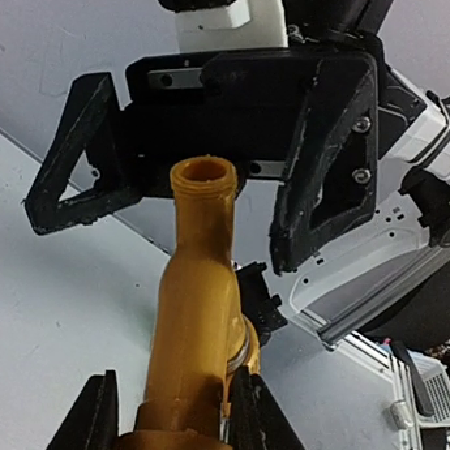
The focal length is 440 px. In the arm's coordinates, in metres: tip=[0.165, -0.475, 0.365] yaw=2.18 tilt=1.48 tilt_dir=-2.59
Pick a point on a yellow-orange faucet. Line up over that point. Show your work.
Yellow-orange faucet: pixel (204, 339)
Spot straight below the gripper: (180, 390)
Gap right in the image ≈ -0.001 m
Gap up in the image ≈ 0.008 m
Image right, in the arm's axes = (cos(yaw), sin(yaw)) = (cos(2.18), sin(2.18)) = (-0.572, 0.820)
Image up, in the arm's axes = (-sin(yaw), cos(yaw)) = (-0.820, -0.572)
Move = gap right · image right + gap up · image up = -0.001 · (-0.572, 0.820) + 0.008 · (-0.820, -0.572) = (-0.006, -0.005) m
Goal = tip + move = (0.165, -0.475) + (-0.006, -0.005) = (0.159, -0.480) m
Distance to move = √((-0.006)² + (-0.005)²) = 0.008 m
Lined up to begin with (within 0.02 m)? 0.008 < 0.02, so yes
